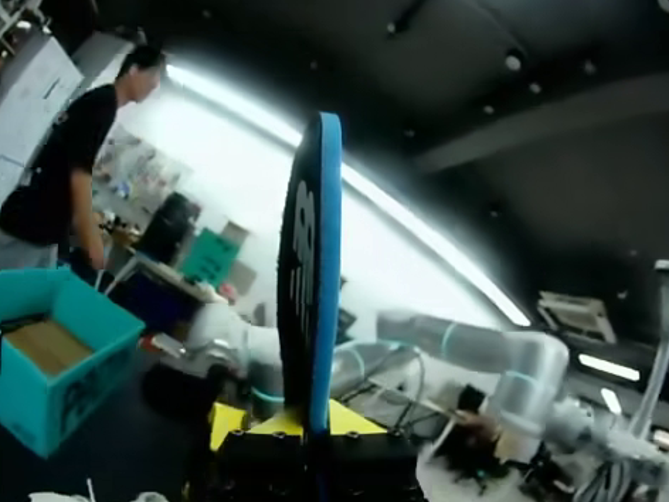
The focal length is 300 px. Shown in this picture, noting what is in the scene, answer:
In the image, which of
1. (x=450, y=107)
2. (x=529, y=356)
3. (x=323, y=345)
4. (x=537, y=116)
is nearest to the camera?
(x=323, y=345)

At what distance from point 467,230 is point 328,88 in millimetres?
2448

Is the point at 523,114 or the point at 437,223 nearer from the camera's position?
the point at 523,114

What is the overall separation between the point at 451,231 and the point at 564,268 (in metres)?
1.832

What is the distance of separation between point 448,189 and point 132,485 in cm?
396.0

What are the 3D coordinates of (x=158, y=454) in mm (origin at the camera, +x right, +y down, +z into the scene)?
(-334, 374, 394)

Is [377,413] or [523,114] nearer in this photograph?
[523,114]

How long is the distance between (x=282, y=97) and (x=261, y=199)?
119.4cm

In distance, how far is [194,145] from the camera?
116.92 inches

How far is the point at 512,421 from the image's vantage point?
1.241 ft

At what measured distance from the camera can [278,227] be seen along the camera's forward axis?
317.2cm

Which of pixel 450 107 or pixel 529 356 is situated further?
pixel 450 107

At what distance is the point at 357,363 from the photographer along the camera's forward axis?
0.566 metres

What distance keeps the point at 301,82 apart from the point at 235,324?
3356 mm

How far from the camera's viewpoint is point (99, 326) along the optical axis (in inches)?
21.81

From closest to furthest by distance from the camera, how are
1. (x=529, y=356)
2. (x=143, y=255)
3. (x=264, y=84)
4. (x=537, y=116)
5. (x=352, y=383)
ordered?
(x=529, y=356) → (x=352, y=383) → (x=537, y=116) → (x=143, y=255) → (x=264, y=84)

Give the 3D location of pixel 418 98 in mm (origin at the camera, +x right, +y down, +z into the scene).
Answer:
(831, -1518, 2605)

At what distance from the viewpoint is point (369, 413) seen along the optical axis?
336.7 cm

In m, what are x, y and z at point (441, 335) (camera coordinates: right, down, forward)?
(0.226, 0.171, 0.580)

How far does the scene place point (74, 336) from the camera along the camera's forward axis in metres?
0.531

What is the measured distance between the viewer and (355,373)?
55.2cm

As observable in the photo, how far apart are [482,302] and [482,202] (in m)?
1.514

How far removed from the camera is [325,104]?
3174 millimetres
